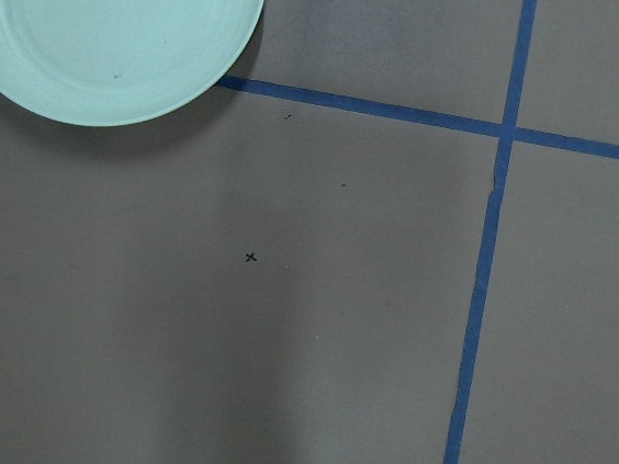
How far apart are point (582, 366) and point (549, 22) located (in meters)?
0.251

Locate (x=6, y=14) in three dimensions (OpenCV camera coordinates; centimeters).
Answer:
(-21.9, -15.7, 36.1)

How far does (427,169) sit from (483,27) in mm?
114

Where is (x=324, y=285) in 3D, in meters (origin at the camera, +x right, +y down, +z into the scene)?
(0.011, 0.038, 0.364)

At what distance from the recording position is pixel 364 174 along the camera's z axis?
368 mm

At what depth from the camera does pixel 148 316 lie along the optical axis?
0.364 metres

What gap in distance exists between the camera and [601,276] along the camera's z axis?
0.364 m

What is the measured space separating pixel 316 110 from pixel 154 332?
0.652 feet

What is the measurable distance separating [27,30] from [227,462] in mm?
342

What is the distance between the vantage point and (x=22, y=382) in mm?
362

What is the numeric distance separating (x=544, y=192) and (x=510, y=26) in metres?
0.125

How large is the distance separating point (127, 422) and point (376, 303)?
196 millimetres

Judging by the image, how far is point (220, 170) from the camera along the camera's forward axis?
36.8cm

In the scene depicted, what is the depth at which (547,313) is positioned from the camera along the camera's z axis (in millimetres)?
363

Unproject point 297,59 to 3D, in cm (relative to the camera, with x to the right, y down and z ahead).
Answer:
(-0.8, -12.7, 37.1)

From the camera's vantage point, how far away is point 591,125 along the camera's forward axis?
36.9 centimetres

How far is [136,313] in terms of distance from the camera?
364mm

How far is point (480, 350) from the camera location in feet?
1.187
